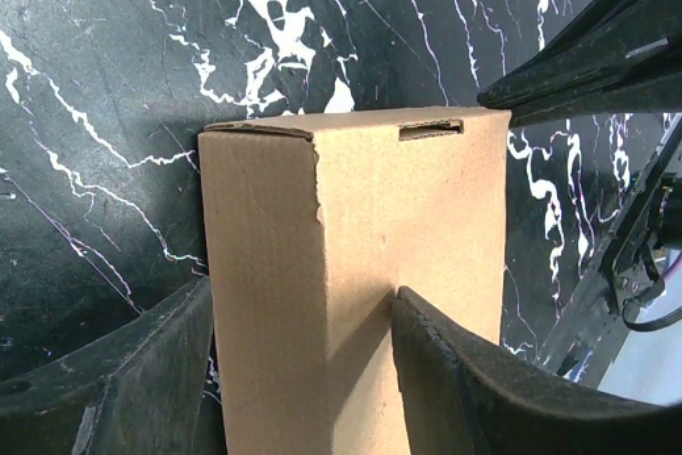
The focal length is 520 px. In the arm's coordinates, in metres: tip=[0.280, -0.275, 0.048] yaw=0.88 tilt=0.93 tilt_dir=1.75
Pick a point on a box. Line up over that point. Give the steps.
Box: pixel (354, 216)
Spot straight below the gripper: (298, 297)
Offset right in the image ≈ 0.003 m
Offset up in the image ≈ 0.027 m
Image right, in the arm's axes = (cos(yaw), sin(yaw)) = (cos(0.88), sin(0.88)) = (0.637, 0.771)
Image up, in the arm's axes = (-sin(yaw), cos(yaw)) = (-0.771, 0.637)
Move = offset right × image right + offset up × image up = 0.003 × (0.637, 0.771) + 0.027 × (-0.771, 0.637) = (-0.019, 0.020) m
Target = tip + move = (0.280, -0.275) + (-0.019, 0.020) = (0.261, -0.255) m
Distance to move = √((-0.019)² + 0.020²) = 0.028 m
Lined up already (within 0.02 m)? 0.028 ≥ 0.02, so no
